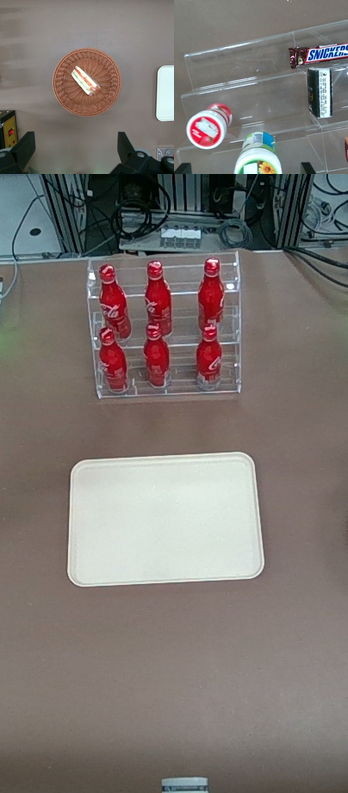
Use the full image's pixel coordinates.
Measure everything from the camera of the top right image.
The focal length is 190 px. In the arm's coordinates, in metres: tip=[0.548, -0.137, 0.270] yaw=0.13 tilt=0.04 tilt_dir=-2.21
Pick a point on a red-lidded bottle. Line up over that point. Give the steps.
Red-lidded bottle: pixel (207, 126)
Spot straight below the gripper: (257, 105)
Error right in the image ≈ -0.064 m
Error up in the image ≈ 0.001 m
Image right, in the arm's axes = (cos(yaw), sin(yaw)) = (cos(0.13), sin(0.13)) = (0.992, 0.130)
Image up, in the arm's axes = (-sin(yaw), cos(yaw)) = (-0.130, 0.992)
Move = error right × image right + error up × image up = -0.064 × (0.992, 0.130) + 0.001 × (-0.130, 0.992) = (-0.064, -0.007) m
Target = tip + move = (0.548, -0.137) + (-0.064, -0.007) = (0.484, -0.144) m
Distance to move = √((-0.064)² + (-0.007)²) = 0.064 m
Lined up before the move (within 0.02 m)? 0.064 ≥ 0.02, so no
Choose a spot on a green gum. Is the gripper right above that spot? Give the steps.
Green gum: pixel (257, 167)
Spot straight below the gripper: (257, 105)
Error right in the image ≈ 0.007 m
Error up in the image ≈ -0.027 m
Image right, in the arm's axes = (cos(yaw), sin(yaw)) = (cos(0.13), sin(0.13)) = (0.992, 0.130)
Image up, in the arm's axes = (-sin(yaw), cos(yaw)) = (-0.130, 0.992)
Move = error right × image right + error up × image up = 0.007 × (0.992, 0.130) + (-0.027) × (-0.130, 0.992) = (0.010, -0.026) m
Target = tip + move = (0.548, -0.137) + (0.010, -0.026) = (0.558, -0.163) m
Distance to move = √(0.010² + (-0.026)²) = 0.028 m
Lined up (within 0.02 m)? 0.028 ≥ 0.02, so no
